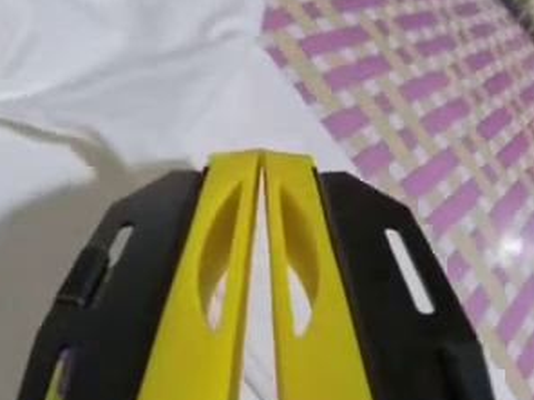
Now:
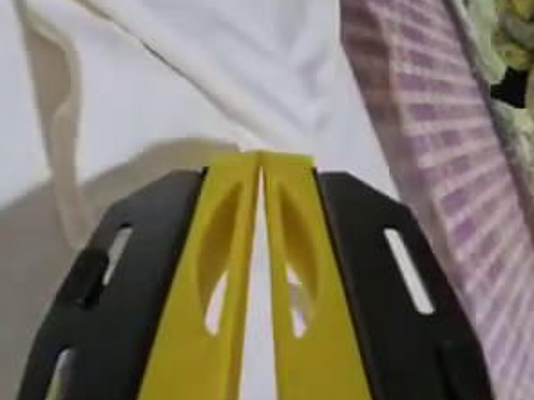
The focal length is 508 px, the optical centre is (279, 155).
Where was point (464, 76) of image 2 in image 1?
out of view
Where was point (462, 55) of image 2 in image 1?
out of view
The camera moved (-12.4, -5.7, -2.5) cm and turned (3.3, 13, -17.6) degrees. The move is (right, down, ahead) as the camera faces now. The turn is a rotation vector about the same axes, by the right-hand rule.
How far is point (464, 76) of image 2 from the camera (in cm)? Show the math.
Match in image 1: out of view, so can't triangulate
Estimated depth ~ 64.3 cm
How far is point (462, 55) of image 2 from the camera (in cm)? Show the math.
Match in image 1: out of view, so can't triangulate
Estimated depth ~ 67.1 cm
